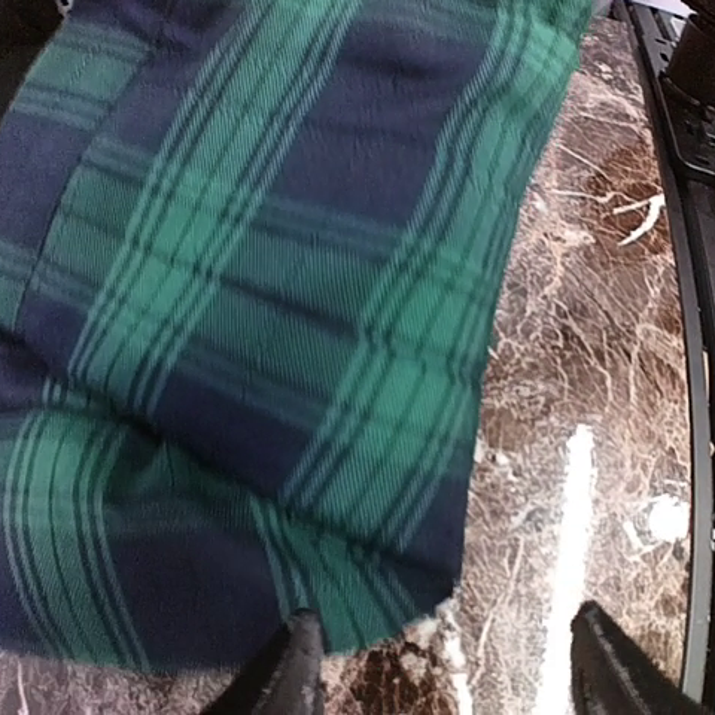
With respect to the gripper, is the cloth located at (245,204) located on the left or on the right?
Left.

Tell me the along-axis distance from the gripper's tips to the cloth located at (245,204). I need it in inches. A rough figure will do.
3 in.

